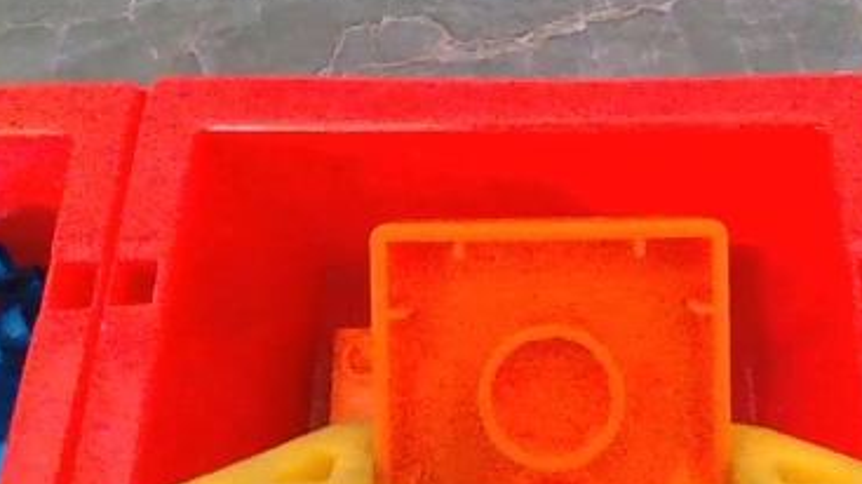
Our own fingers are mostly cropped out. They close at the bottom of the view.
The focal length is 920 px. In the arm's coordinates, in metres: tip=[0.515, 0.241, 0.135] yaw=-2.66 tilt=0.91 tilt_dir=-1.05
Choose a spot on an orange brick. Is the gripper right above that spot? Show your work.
Orange brick: pixel (553, 419)
Spot straight below the gripper: (565, 471)
Gap right in the image: about -0.001 m
Gap up in the image: about 0.004 m
Image right, in the arm's axes = (cos(yaw), sin(yaw)) = (cos(-2.66), sin(-2.66)) = (-0.886, -0.463)
Image up, in the arm's axes = (-sin(yaw), cos(yaw)) = (0.463, -0.886)
Move = gap right * image right + gap up * image up = -0.001 * (-0.886, -0.463) + 0.004 * (0.463, -0.886) = (0.003, -0.003) m
New position = tip + move = (0.515, 0.241) + (0.003, -0.003) = (0.518, 0.238) m
Length of the move = sqrt(0.003^2 + (-0.003)^2) = 0.004 m
Lined up (within 0.02 m)? 0.004 < 0.02, so yes
